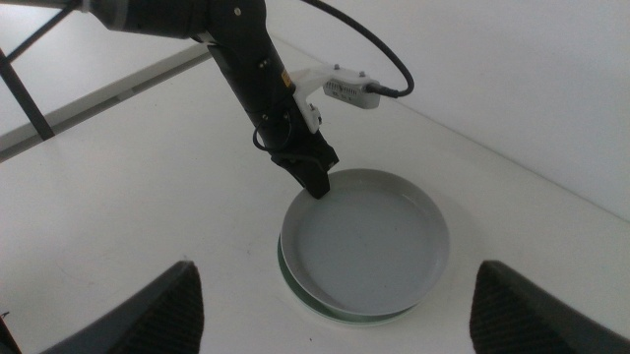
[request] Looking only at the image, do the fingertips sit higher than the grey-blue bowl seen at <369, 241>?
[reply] no
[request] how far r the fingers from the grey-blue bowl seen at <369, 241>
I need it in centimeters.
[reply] 43.1 centimetres
